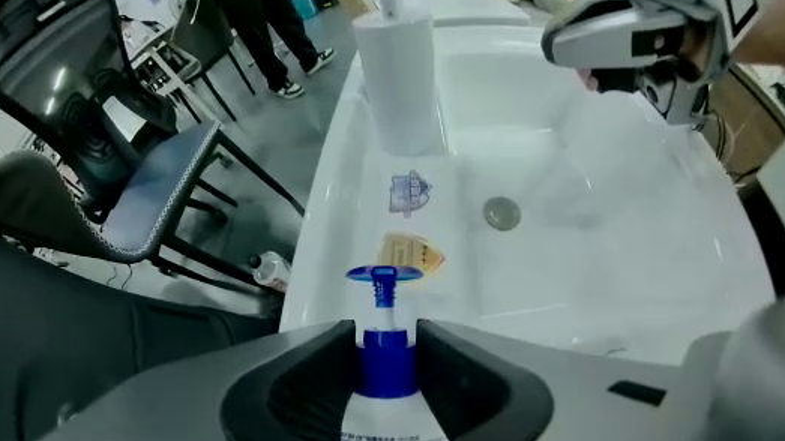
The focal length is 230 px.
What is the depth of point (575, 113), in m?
0.305
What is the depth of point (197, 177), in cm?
43.2
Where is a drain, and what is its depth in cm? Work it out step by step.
Pixel: (502, 215)
Endpoints: (487, 199), (515, 227)
Size in pixels = √((515 - 487)² + (227 - 199)²) = 40 px
Actual size ≈ 6.1 cm
Depth = focal length × actual size / size in pixels = 230 × 6.1 / 40 = 35.1 cm
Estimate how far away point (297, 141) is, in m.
1.101
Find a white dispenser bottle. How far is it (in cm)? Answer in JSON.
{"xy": [401, 83], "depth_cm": 14.7}
